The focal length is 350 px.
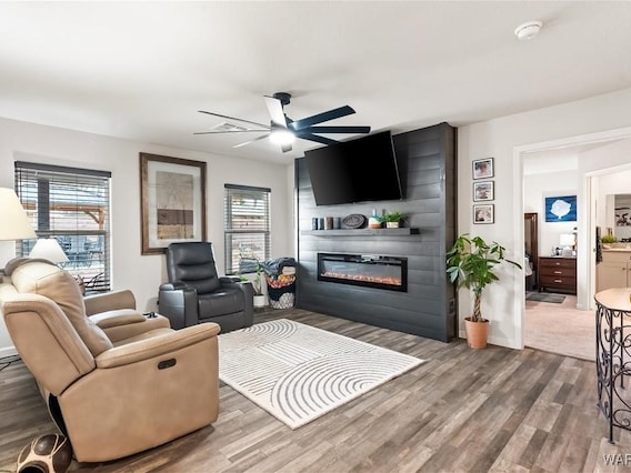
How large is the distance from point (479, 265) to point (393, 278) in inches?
43.9

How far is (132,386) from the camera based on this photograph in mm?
1931

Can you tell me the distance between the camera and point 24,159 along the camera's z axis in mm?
3739

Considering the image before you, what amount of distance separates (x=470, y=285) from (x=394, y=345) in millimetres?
1084

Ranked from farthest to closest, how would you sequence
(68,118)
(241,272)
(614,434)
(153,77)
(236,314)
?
(241,272) > (236,314) > (68,118) > (153,77) > (614,434)

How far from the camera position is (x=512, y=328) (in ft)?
12.3

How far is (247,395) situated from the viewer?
271 cm

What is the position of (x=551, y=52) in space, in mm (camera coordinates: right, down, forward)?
(1606, -1251, 2405)

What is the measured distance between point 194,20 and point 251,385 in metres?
2.62

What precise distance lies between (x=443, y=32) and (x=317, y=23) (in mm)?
783

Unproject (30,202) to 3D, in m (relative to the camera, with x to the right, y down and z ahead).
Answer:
(-3.14, -0.37, 3.81)

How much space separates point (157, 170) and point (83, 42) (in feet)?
8.74

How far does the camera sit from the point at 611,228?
248 inches

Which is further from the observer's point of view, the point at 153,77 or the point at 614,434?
the point at 153,77

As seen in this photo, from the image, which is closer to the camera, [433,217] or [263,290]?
[433,217]

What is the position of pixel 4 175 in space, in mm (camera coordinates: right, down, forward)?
(-3236, -631, 3591)

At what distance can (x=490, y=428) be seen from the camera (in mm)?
2282

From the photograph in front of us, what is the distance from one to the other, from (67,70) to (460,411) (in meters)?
3.78

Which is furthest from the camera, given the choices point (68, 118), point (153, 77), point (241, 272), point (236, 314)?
point (241, 272)

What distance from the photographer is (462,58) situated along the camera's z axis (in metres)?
2.47

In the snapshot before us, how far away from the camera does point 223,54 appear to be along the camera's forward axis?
238cm

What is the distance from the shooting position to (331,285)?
5.22 m

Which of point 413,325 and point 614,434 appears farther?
point 413,325
